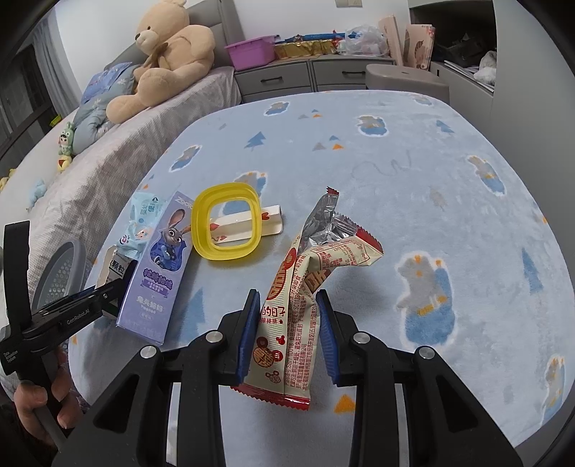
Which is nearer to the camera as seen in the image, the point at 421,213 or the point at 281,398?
the point at 281,398

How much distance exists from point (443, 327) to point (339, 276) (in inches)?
3.84

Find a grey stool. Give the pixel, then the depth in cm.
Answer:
(406,77), 46.8 cm

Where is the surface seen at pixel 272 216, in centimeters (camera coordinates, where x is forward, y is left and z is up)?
(21.3, 1.4, 2.3)

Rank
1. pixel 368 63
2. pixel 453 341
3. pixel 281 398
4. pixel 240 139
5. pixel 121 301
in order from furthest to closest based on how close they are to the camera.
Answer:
1. pixel 368 63
2. pixel 240 139
3. pixel 121 301
4. pixel 453 341
5. pixel 281 398

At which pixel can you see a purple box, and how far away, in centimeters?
(157, 272), 17.0 centimeters

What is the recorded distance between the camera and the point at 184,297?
192 mm

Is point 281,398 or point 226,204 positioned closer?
point 281,398

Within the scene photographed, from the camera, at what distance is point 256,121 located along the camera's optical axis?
403mm

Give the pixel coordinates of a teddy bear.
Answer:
[168, 54]

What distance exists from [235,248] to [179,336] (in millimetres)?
100

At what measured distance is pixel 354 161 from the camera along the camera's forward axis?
0.862ft

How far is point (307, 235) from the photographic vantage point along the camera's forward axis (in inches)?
4.82

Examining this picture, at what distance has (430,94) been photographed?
460 mm

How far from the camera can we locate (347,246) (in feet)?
0.373

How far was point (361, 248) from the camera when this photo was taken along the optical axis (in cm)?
11.4

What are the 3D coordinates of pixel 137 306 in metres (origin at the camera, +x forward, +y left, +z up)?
(0.145, 0.124, -0.054)

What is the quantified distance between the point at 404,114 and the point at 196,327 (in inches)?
18.63

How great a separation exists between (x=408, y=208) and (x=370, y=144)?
0.131 meters

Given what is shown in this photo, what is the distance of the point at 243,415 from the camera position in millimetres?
121

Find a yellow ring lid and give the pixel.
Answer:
(226, 224)
